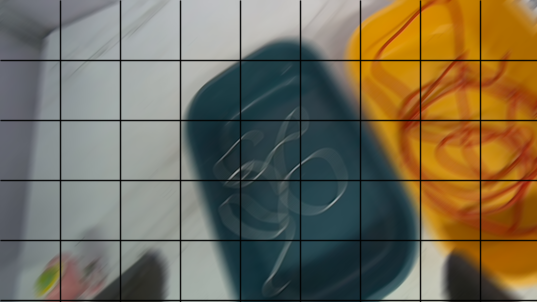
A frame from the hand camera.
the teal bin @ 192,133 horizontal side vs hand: Left.
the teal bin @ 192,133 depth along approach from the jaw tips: 0.197 metres.
